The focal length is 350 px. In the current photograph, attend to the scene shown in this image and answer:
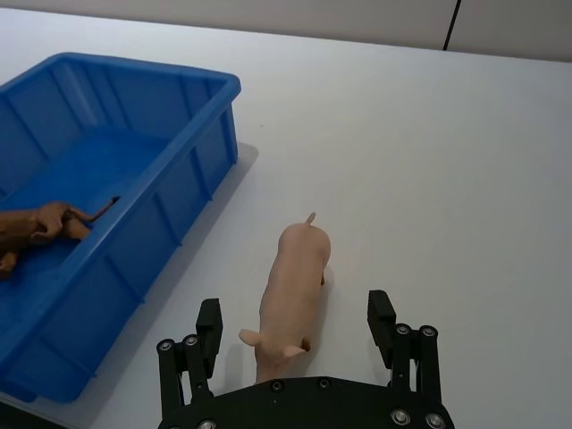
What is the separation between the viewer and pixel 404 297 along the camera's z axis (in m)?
0.223

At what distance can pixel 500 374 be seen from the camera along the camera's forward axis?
7.47 inches

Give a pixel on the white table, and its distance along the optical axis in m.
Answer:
(447, 161), 0.310 m

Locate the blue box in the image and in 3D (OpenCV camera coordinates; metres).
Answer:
(224, 87), at (-0.045, -0.096, 0.263)

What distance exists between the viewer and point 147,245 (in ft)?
0.700

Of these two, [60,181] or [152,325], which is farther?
[60,181]

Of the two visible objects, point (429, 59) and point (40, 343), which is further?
point (429, 59)

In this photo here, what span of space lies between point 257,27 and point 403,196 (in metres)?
0.373

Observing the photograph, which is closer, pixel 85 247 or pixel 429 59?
pixel 85 247

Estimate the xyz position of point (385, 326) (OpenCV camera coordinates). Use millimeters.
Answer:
(45, 50, 156)

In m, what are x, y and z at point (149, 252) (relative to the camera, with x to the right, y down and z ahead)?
(-0.084, 0.023, 0.218)

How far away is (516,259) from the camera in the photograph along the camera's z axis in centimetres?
23.9

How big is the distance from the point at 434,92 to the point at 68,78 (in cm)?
36.8

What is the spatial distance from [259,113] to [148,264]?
209 millimetres

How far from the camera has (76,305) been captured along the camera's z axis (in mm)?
166

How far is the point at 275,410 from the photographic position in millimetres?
103

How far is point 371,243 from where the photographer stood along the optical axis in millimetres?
252

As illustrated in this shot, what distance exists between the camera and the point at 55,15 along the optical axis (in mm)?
578

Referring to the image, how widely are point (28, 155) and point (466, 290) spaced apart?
1.160 ft

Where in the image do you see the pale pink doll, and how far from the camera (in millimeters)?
[295,288], 173 millimeters
